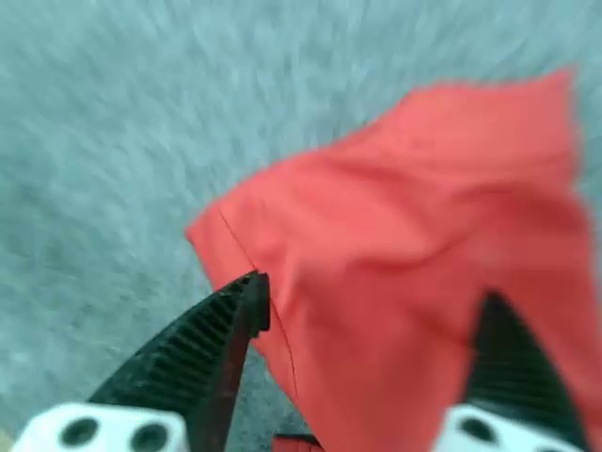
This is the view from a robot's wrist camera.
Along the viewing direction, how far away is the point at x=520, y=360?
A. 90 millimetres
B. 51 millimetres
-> A
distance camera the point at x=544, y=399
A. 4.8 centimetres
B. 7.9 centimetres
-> B
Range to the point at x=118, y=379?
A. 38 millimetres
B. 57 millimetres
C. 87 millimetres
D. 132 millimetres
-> C
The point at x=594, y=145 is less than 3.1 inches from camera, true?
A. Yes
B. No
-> B
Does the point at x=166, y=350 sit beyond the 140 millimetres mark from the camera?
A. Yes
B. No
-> B
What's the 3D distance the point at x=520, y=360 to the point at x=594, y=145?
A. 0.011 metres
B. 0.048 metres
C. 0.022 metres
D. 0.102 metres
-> D
